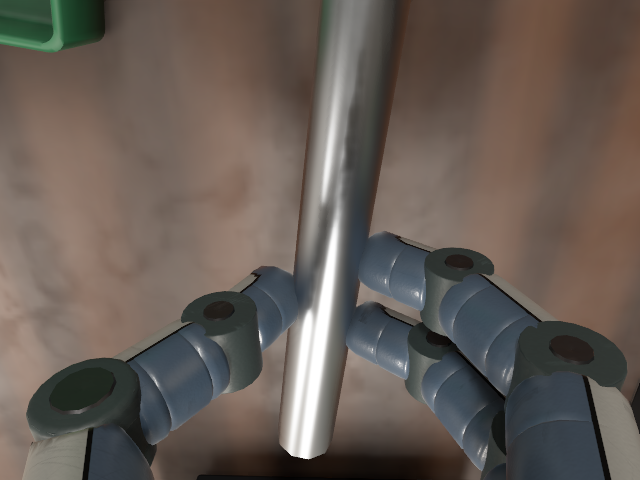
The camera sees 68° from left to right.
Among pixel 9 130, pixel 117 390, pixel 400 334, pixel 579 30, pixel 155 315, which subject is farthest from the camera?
pixel 155 315

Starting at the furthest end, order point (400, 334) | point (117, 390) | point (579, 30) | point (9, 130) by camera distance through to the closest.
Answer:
point (9, 130), point (579, 30), point (400, 334), point (117, 390)

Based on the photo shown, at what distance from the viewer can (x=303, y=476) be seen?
254 mm

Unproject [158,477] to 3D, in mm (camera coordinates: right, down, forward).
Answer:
(-88, 130, 260)

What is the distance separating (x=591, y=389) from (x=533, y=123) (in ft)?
0.390

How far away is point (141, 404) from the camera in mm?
80

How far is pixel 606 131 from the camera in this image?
0.161 m

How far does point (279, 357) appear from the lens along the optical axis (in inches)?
8.47

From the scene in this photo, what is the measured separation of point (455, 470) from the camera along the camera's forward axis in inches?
9.68

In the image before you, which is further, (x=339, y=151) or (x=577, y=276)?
(x=577, y=276)

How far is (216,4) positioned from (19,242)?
0.125 m

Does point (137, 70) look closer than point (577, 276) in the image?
Yes

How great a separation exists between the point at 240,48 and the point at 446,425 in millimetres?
126

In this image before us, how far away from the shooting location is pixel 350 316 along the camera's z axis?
4.45 inches

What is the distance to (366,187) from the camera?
0.095 meters

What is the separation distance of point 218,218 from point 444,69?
97mm

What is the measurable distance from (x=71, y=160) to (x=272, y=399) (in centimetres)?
13.7

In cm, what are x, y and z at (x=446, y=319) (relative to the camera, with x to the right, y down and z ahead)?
(2.4, 1.5, 8.9)

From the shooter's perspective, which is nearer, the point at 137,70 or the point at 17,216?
the point at 137,70

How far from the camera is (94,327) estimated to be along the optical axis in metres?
0.212

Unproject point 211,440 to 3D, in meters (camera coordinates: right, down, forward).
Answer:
(-0.056, 0.103, 0.244)

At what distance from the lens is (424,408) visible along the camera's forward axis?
22.6cm

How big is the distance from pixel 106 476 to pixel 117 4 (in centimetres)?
14.0
